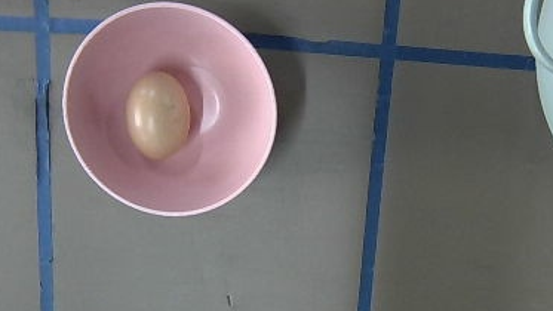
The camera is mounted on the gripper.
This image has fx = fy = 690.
If the camera stays put, does the egg need to go right or left to end up horizontally centred?
A) left
B) right
Answer: B
Does the egg have a width larger than 2cm?
A) Yes
B) No
Answer: A
